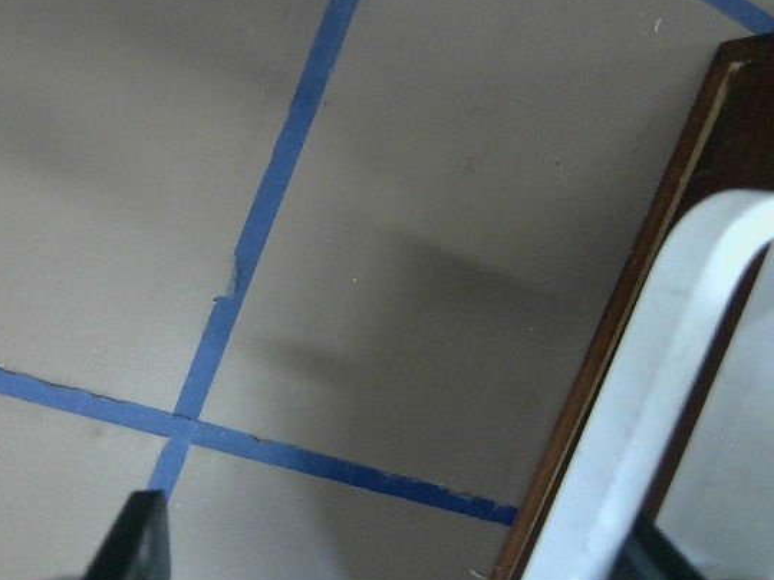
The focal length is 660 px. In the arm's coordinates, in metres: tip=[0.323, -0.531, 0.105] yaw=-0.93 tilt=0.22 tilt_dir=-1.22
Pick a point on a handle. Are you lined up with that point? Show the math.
Handle: pixel (679, 385)
Where the gripper would land: (290, 362)
Error right in the picture ≈ 0.063 m
Error up in the picture ≈ 0.033 m (measured parallel to the ground, though from here the point appears below the landing spot)
Picture right, in the arm's axes = (cos(yaw), sin(yaw)) = (cos(-0.93), sin(-0.93)) = (0.598, -0.802)
Picture up, in the arm's axes = (-sin(yaw), cos(yaw)) = (0.802, 0.598)
Move = error right · picture right + error up · picture up = 0.063 · (0.598, -0.802) + 0.033 · (0.802, 0.598) = (0.064, -0.031) m
Target = tip + move = (0.323, -0.531) + (0.064, -0.031) = (0.387, -0.562) m
Length of the move = √(0.064² + (-0.031)²) = 0.071 m
Lined up (within 0.02 m)? 0.071 ≥ 0.02, so no
